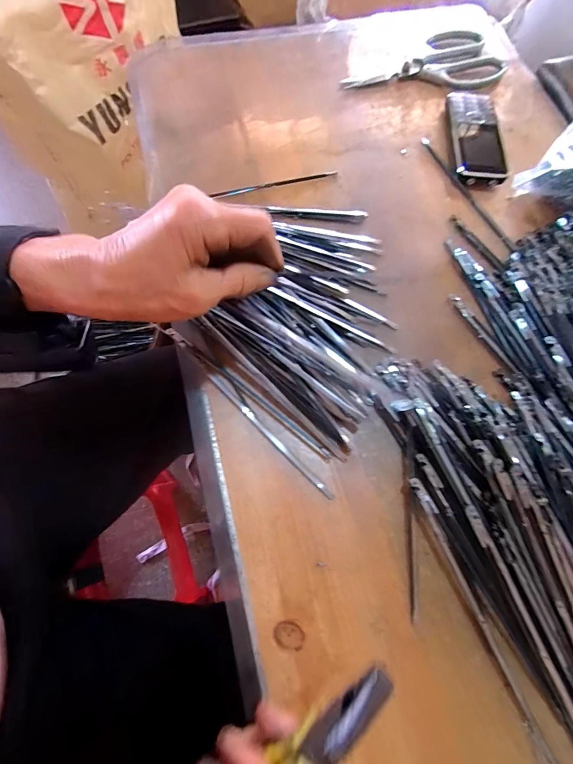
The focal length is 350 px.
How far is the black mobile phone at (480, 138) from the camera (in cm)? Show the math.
Edges: (467, 92), (484, 186)
True span across the line of sight: about 10.5 cm
Span in pixels = sqrt((484 - 467)^2 + (186 - 92)^2) = 96 px
Depth = focal length * true span / span in pixels = 350 * 10.5 / 96 = 38.3 cm
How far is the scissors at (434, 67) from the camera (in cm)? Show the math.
Edges: (344, 78), (501, 78)
True span across the line of sight: about 18.8 cm
Span in pixels = 501 - 344 = 157 px
Depth = focal length * true span / span in pixels = 350 * 18.8 / 157 = 41.9 cm
